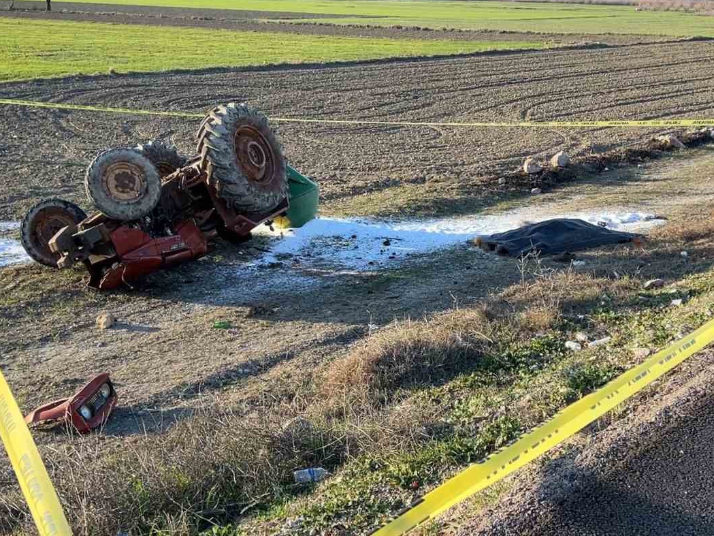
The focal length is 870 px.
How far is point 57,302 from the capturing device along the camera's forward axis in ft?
29.0

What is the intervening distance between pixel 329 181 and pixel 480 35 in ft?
125

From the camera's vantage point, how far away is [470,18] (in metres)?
69.1

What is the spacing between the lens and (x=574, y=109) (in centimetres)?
2277

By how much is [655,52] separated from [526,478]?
38292mm

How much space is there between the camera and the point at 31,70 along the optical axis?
89.0ft

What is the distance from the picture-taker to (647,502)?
4064 mm

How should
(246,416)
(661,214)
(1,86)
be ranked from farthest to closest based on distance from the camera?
1. (1,86)
2. (661,214)
3. (246,416)

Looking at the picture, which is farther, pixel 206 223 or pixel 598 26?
pixel 598 26

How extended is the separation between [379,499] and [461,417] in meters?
1.24

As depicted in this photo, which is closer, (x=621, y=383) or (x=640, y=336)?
(x=621, y=383)

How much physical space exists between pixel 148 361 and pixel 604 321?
12.8 feet

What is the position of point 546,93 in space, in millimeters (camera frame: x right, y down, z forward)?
(5559, -5115, 25332)

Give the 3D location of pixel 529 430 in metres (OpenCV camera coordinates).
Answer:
(1.00, 0.94, 4.97)

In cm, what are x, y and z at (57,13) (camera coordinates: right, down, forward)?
(-2061, -1749, 6033)

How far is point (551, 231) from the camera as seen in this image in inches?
419

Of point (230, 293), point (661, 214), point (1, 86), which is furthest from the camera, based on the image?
point (1, 86)

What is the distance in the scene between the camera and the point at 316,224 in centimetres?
1180

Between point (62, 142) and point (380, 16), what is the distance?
57.6 meters

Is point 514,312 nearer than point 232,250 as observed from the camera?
Yes

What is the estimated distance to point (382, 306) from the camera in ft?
28.9

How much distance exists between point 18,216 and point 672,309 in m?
8.70

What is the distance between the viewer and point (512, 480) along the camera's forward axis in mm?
4271
